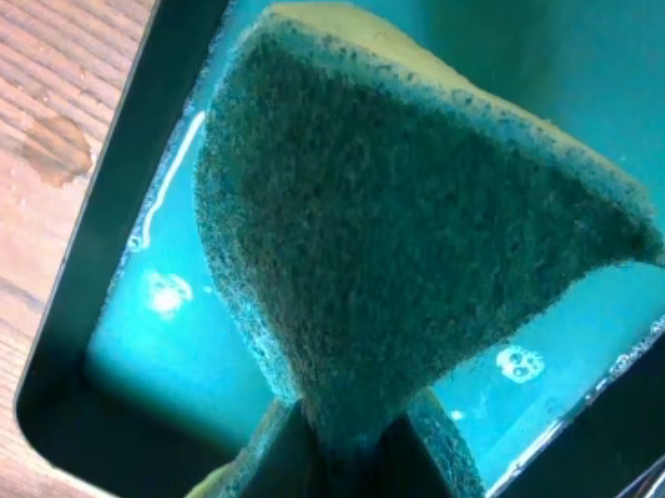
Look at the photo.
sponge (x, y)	[397, 243]
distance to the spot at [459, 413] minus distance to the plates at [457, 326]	Can't see any plates.
